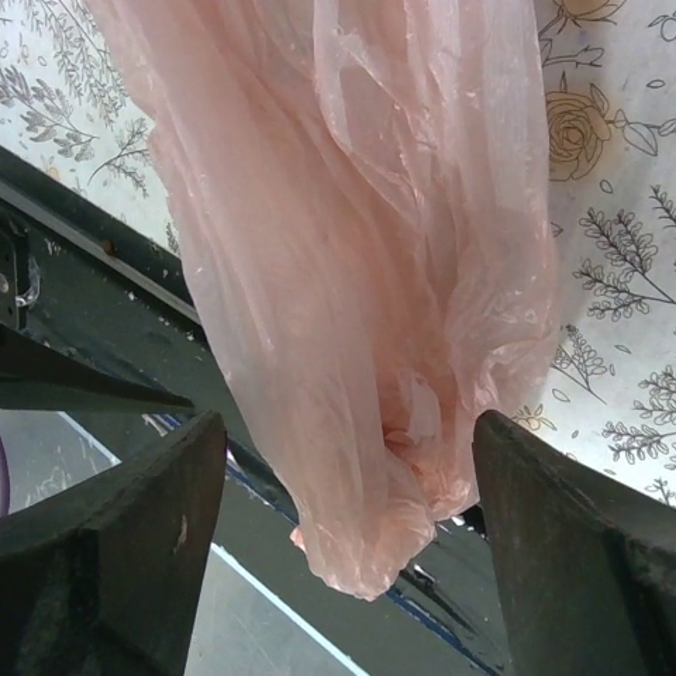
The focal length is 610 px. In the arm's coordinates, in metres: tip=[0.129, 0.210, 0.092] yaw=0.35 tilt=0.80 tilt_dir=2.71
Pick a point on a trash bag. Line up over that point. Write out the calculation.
Trash bag: at (348, 111)
Spot straight below the gripper: (402, 387)
Offset right in the picture ~ -0.022 m
Offset up in the picture ~ 0.072 m
Picture right, in the arm's axes = (cos(yaw), sin(yaw)) = (cos(0.35), sin(0.35)) = (0.939, 0.343)
Picture up, in the arm's axes = (-sin(yaw), cos(yaw)) = (-0.343, 0.939)
Move = offset right * picture right + offset up * picture up = -0.022 * (0.939, 0.343) + 0.072 * (-0.343, 0.939) = (-0.045, 0.060) m
New position = tip + move = (0.129, 0.210) + (-0.045, 0.060) = (0.084, 0.270) m
Distance to move = sqrt((-0.045)**2 + 0.060**2) = 0.075 m
Lined up before moving (within 0.02 m)? 0.075 >= 0.02, so no
